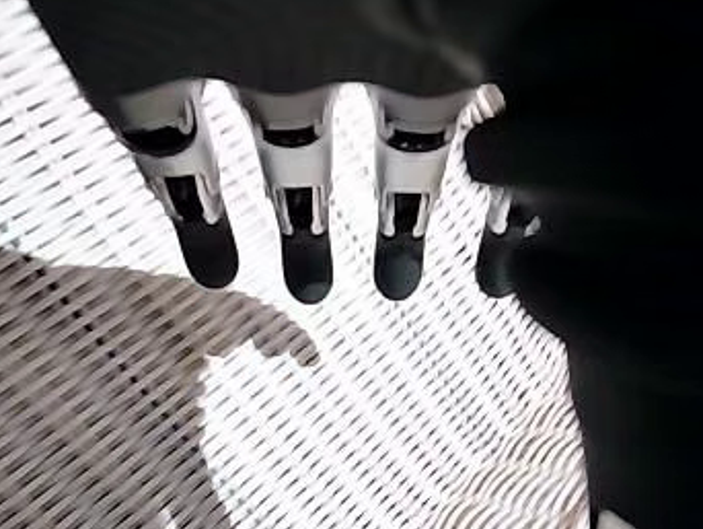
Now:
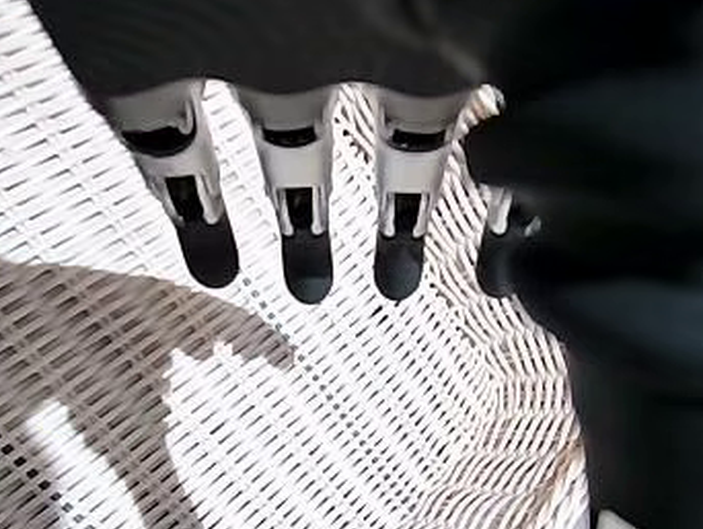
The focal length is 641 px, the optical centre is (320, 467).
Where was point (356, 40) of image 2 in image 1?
on the gripper
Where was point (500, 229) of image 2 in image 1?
on the gripper
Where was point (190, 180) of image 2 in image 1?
on the gripper
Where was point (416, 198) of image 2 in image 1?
on the gripper
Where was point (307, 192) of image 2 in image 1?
on the gripper
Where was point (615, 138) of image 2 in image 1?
on the gripper
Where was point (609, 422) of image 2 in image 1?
on the gripper
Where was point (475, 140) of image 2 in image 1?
on the gripper
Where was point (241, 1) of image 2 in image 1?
on the gripper
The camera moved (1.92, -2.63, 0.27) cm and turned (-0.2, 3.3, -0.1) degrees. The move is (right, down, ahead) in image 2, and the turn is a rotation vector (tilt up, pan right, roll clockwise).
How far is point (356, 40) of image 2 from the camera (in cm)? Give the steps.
Same point in image 1: it moves with the camera, so can't triangulate
Estimated depth ≈ 6.7 cm
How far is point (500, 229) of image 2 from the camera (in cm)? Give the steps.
Same point in image 1: it moves with the camera, so can't triangulate
Estimated depth ≈ 14.1 cm
